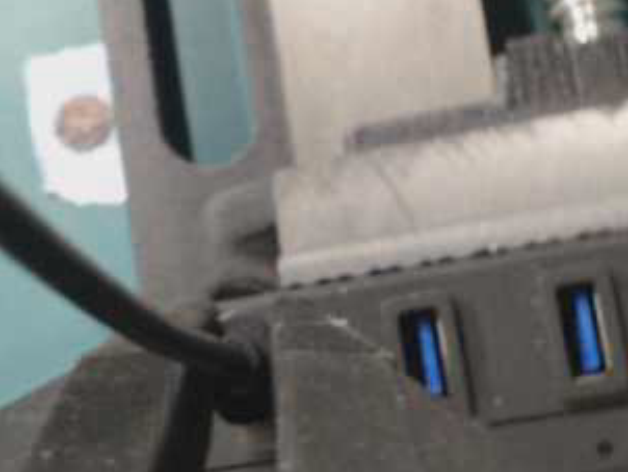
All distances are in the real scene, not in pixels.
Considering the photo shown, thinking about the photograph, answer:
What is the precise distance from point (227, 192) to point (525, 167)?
0.064 meters

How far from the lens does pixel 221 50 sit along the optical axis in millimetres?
247

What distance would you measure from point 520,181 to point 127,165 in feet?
0.266

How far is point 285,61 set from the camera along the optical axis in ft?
0.702

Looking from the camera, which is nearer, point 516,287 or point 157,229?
point 516,287

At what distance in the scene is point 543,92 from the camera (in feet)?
0.621

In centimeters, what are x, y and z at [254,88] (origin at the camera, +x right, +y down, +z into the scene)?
(-1.0, -2.5, 23.6)

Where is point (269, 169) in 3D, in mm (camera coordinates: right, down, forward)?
(-8, -11, 229)

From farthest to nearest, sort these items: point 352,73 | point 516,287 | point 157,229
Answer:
point 157,229 > point 352,73 > point 516,287

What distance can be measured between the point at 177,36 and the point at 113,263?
43mm

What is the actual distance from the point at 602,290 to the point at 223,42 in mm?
98

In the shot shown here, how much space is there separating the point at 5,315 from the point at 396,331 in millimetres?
93

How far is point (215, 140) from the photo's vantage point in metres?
0.244

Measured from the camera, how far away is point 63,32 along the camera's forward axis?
0.250 meters

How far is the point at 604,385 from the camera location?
0.571 ft

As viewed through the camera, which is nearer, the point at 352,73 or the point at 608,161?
the point at 608,161

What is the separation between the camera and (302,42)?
0.214 meters

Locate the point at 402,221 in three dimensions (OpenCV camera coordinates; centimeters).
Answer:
(1.2, -0.2, 18.4)

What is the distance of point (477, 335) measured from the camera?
17.9 centimetres

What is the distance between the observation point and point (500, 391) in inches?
6.98

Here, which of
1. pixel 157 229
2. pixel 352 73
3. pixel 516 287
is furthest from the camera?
pixel 157 229

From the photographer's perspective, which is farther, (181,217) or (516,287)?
(181,217)
